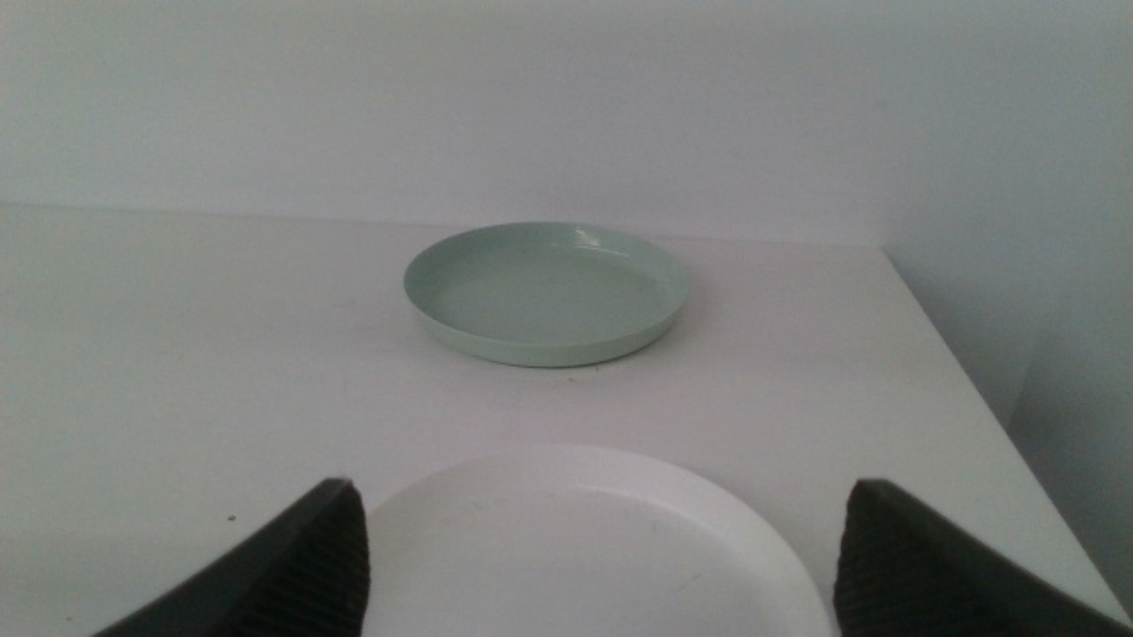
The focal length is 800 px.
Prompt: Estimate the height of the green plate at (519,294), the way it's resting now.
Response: About 19 mm.

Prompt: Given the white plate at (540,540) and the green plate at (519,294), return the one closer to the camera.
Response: The white plate.

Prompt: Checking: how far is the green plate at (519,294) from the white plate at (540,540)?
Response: About 231 mm.

